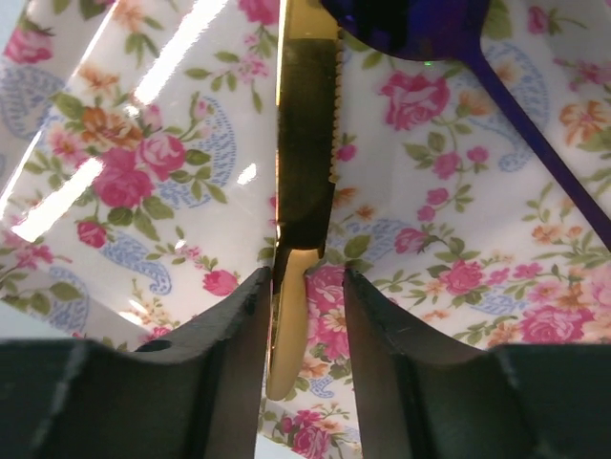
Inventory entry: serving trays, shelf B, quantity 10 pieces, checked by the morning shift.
So how far is the purple spoon at (x=420, y=23) from the golden-tan knife at (x=305, y=143)? I need it in centimetres.

about 4.4 centimeters

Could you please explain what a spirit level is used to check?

A spirit level is used to check whether a surface is perfectly horizontal or vertical.

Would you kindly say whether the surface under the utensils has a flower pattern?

Yes, it does.

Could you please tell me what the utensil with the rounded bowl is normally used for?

It is normally used for scooping, stirring or eating food.

Along the viewing direction, how far away is the golden-tan knife at (x=305, y=143)? I need it in centimetres.

about 11.4 centimeters

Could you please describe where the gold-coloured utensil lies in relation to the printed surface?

The gold-coloured utensil is lying on top of the printed surface.

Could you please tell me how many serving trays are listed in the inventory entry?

The entry lists 10 pieces.

